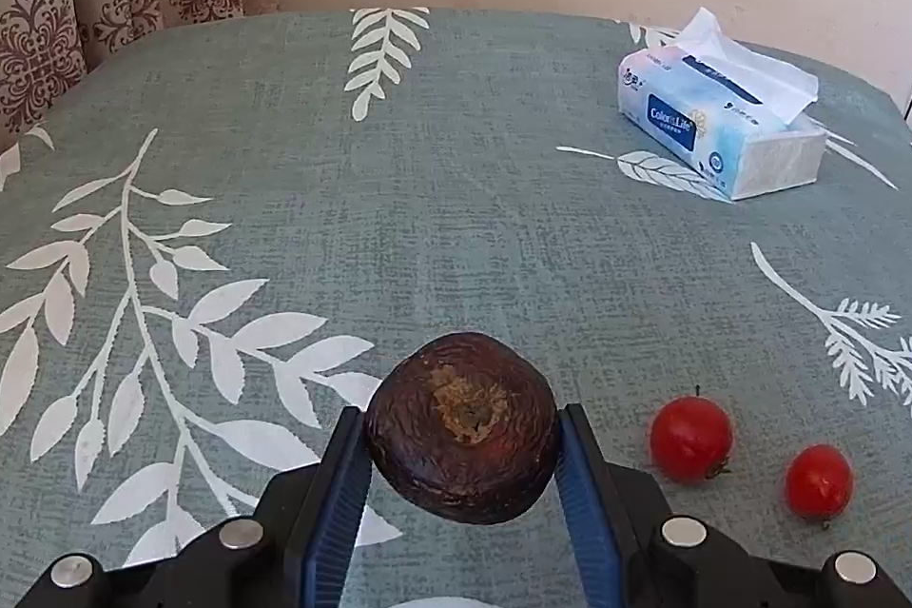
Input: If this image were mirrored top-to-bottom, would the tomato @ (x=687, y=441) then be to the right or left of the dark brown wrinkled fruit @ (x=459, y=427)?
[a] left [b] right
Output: b
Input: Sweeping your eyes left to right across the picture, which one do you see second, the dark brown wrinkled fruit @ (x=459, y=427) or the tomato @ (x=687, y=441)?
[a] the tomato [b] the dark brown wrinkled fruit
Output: a
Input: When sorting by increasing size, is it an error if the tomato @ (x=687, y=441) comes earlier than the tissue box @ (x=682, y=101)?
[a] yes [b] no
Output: b
